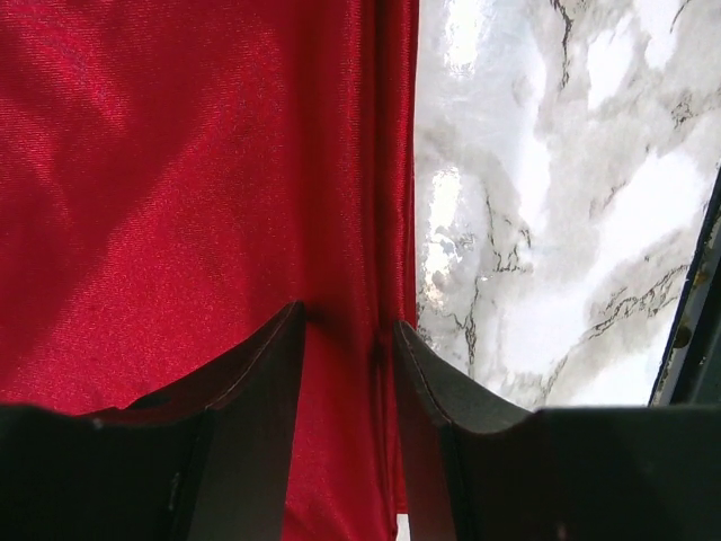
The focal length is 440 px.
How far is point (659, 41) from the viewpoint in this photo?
5.32 inches

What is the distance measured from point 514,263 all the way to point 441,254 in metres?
0.027

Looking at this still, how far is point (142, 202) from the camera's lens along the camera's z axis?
0.137 m

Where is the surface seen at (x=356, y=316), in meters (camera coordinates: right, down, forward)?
(-0.002, 0.013, 0.144)

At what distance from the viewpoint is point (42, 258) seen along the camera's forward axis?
141 millimetres

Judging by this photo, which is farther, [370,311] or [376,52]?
[370,311]

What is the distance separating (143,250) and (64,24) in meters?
0.066

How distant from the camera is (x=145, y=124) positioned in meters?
0.130

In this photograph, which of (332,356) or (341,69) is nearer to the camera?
(341,69)

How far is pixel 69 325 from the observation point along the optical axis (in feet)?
0.485

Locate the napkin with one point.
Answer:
(169, 203)

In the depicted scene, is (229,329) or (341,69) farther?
(229,329)

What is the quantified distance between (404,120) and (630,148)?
0.077 m

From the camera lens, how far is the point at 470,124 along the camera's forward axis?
0.457 feet

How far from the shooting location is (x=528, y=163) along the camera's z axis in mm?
144

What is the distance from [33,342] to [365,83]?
139 millimetres

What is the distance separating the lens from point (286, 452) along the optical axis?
0.115 m

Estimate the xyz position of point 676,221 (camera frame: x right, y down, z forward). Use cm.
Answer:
(11.1, -1.9, 15.4)
